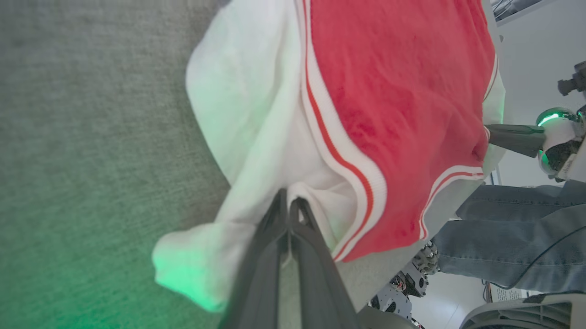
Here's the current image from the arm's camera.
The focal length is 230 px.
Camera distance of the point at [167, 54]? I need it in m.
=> ~0.083 m
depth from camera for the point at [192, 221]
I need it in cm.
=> ~8.9 cm
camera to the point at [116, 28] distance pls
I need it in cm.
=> ~7.3 cm
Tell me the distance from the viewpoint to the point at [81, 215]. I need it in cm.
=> ~6.8 cm
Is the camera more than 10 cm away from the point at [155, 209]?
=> nope
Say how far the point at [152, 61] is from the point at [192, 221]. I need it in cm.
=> ~6.2 cm
